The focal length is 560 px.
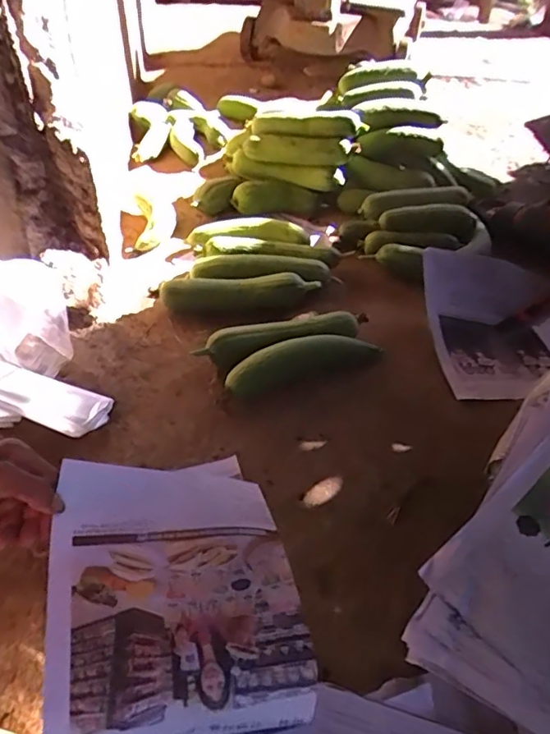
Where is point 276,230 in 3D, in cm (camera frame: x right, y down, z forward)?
(0.2, -23.1, 94.2)

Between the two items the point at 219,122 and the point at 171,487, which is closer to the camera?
the point at 171,487

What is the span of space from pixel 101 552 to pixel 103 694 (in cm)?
10.5

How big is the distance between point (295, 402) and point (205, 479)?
0.604 feet

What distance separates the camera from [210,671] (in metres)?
0.414

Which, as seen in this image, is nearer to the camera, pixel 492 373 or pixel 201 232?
pixel 492 373

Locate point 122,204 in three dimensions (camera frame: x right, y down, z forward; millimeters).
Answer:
(-286, -305, 1046)

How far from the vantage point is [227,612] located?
44.8 centimetres

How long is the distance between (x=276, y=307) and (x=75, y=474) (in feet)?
1.462

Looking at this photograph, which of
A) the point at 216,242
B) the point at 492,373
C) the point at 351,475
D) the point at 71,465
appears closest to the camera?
the point at 71,465

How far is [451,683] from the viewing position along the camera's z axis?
17.95 inches

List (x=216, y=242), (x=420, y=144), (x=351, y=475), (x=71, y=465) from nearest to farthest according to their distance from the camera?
(x=71, y=465), (x=351, y=475), (x=216, y=242), (x=420, y=144)

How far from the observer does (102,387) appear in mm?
733

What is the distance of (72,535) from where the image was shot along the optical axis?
1.525ft

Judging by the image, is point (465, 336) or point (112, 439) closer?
point (112, 439)

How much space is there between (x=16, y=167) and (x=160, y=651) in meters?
0.630

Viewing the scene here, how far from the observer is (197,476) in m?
0.564

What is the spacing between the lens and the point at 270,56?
1.725 m

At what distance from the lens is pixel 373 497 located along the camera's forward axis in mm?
622

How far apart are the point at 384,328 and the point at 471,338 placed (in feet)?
0.413

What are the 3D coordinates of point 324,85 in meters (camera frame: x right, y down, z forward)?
(0.144, -0.814, 1.612)

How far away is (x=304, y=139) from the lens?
1004 mm

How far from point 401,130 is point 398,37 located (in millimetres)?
751
